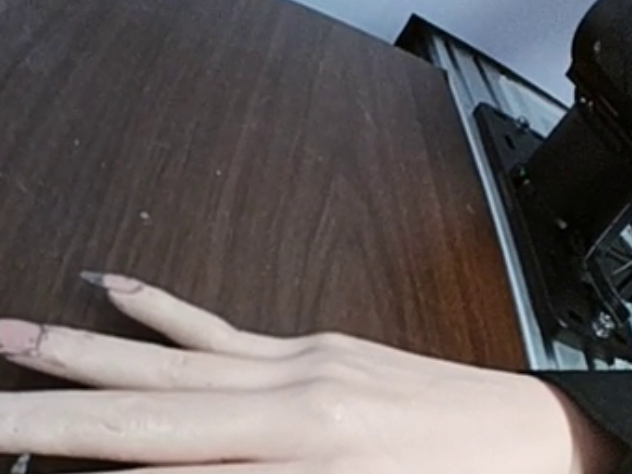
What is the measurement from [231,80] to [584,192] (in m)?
0.190

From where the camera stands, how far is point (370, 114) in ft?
1.139

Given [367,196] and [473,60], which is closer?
[367,196]

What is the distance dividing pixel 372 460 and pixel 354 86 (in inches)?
10.16

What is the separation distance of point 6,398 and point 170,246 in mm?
93

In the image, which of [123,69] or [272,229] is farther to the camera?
[123,69]

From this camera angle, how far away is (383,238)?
26.8 centimetres

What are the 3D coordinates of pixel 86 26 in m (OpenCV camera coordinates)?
(-0.110, -0.108, 0.286)

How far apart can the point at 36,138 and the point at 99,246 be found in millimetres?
57

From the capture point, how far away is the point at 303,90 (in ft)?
1.085

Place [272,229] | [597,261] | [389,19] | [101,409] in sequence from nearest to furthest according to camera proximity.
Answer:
[101,409]
[272,229]
[597,261]
[389,19]

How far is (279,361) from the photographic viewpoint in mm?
166

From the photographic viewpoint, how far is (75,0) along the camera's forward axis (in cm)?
30.2

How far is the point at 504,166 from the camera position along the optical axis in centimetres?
36.2

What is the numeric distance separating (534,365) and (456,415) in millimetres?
111

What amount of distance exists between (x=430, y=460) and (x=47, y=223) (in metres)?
0.138

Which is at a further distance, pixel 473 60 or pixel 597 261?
pixel 473 60

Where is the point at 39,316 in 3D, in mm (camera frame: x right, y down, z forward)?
(-78, 21, 165)

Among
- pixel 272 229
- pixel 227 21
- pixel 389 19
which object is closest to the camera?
pixel 272 229

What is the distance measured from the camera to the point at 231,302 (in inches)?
7.99

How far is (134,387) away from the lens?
0.146 meters

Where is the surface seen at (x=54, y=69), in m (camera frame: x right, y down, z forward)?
(-0.110, -0.076, 0.250)

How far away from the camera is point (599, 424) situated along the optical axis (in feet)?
0.575
